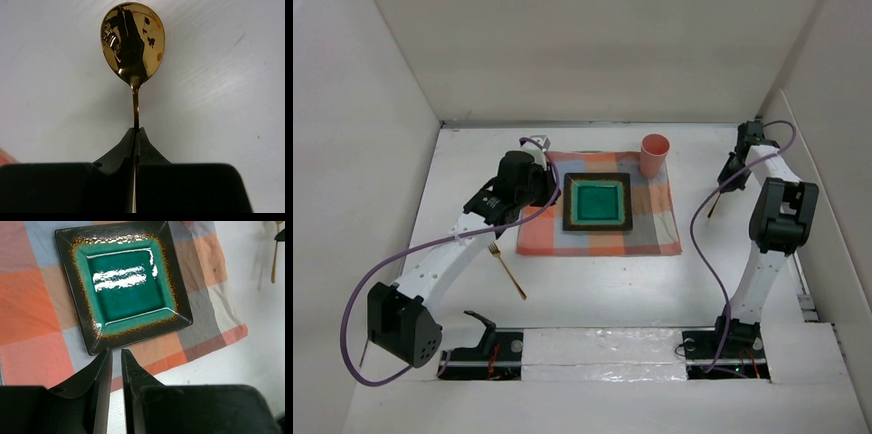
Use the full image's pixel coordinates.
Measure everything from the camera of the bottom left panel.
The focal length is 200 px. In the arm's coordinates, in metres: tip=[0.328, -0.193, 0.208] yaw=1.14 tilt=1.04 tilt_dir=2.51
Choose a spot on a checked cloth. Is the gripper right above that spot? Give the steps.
Checked cloth: at (20, 302)
Going straight down, the gripper lands at: (84, 353)
Error right in the image ≈ -0.097 m
Error up in the image ≈ 0.075 m
Image right, in the arm's axes = (cos(yaw), sin(yaw)) = (cos(1.14), sin(1.14)) = (0.418, 0.909)
Image up, in the arm's axes = (-sin(yaw), cos(yaw)) = (-0.909, 0.418)
Move = error right × image right + error up × image up = -0.097 × (0.418, 0.909) + 0.075 × (-0.909, 0.418) = (-0.109, -0.057) m
Target = tip + move = (0.328, -0.193) + (-0.109, -0.057) = (0.219, -0.250) m
Distance to move = √((-0.109)² + (-0.057)²) = 0.123 m
Lined up (within 0.02 m)? 0.123 ≥ 0.02, so no
